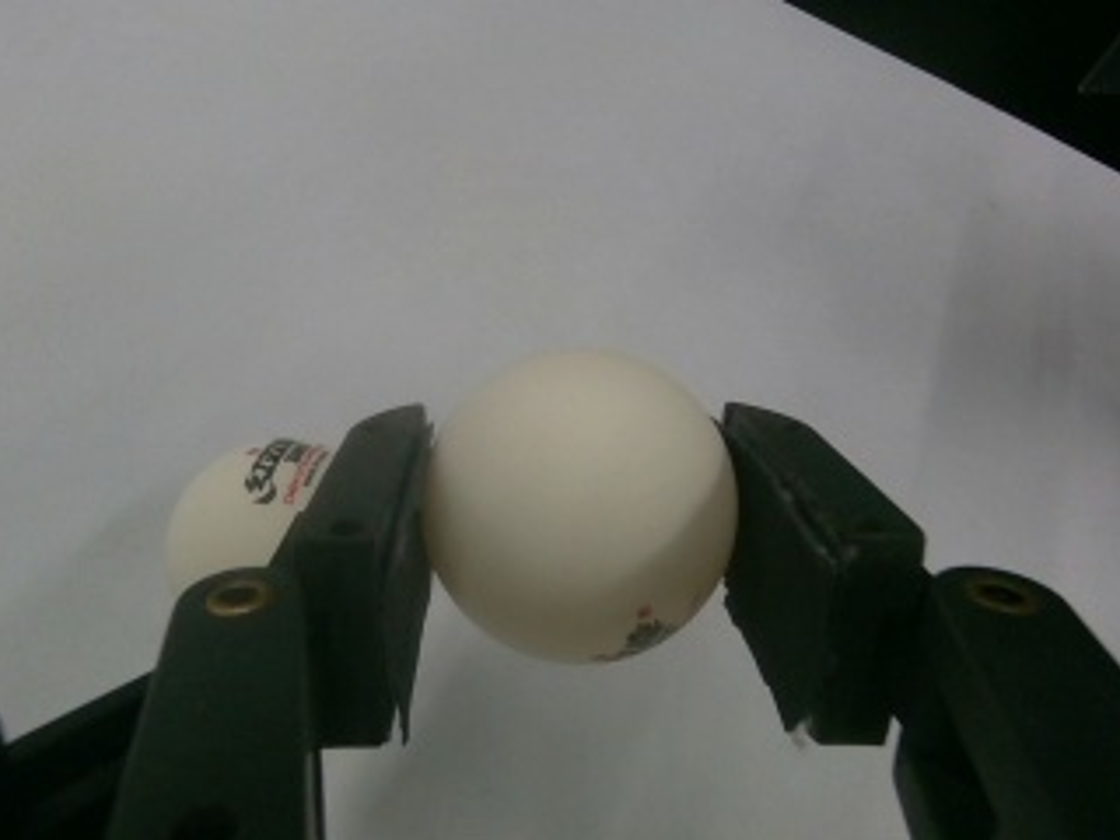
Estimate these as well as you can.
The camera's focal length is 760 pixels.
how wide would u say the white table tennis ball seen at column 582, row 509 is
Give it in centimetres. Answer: About 3.2 centimetres
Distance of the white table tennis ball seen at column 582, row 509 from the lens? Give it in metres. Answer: About 0.069 metres
